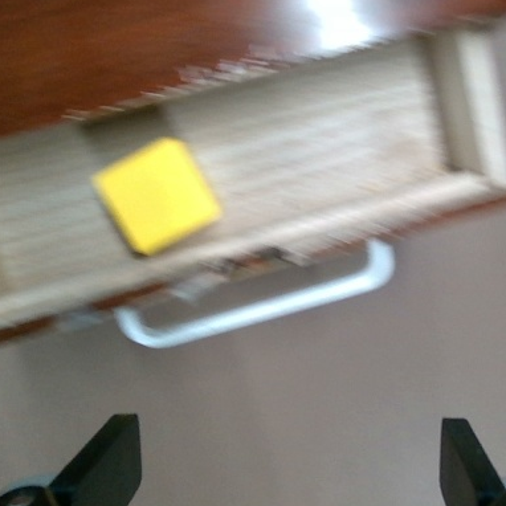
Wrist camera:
narrower than 90 mm, the yellow block?
A) No
B) Yes
B) Yes
How distant is the yellow block located at (159, 199) from the drawer located at (323, 155)?
A) 70 mm
B) 112 mm
B) 112 mm
